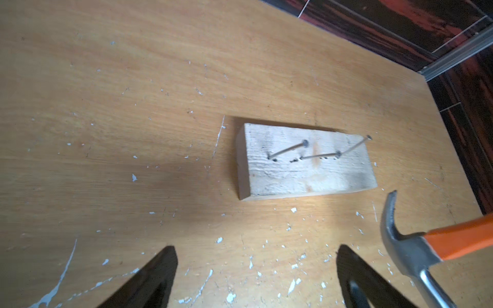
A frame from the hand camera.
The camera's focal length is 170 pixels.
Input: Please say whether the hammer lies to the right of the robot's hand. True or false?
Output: True
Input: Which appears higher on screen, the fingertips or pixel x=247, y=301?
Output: The fingertips
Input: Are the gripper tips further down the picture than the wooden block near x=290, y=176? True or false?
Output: True
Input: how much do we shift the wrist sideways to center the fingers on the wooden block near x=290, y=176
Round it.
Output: 0.04 m to the right
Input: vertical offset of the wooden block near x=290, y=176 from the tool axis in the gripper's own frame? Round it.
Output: 0.02 m down
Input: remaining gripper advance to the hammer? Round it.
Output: Around 0.06 m
